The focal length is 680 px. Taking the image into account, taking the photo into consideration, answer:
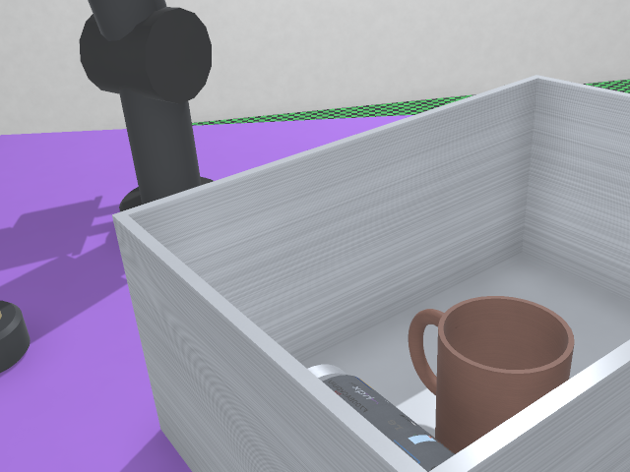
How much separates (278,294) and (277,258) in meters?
0.03

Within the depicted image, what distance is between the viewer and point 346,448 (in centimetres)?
23.9

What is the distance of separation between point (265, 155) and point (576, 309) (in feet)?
1.60

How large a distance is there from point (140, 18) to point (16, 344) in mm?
311

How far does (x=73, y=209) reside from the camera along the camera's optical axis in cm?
81.2

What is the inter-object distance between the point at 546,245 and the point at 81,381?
42.0 centimetres

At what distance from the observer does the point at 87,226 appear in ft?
2.52

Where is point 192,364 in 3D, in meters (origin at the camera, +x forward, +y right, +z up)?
(0.359, -0.065, -0.069)

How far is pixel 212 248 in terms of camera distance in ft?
1.43

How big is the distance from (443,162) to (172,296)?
0.904 ft

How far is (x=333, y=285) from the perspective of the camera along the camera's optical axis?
1.694 feet

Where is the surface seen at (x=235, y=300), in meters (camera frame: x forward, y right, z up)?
(0.464, -0.055, -0.044)

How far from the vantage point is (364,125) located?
3.308ft

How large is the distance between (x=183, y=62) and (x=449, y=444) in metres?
0.43

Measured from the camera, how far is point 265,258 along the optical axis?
467mm

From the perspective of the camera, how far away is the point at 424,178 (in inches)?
21.05

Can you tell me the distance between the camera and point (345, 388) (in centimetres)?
39.0

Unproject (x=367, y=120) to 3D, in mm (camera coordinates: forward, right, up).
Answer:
(1027, 79, 174)
